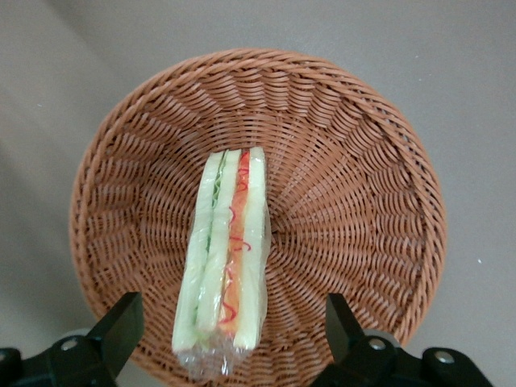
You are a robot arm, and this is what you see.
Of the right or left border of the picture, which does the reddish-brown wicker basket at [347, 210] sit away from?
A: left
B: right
A
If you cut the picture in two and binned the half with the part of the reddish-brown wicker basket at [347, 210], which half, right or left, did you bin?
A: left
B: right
B
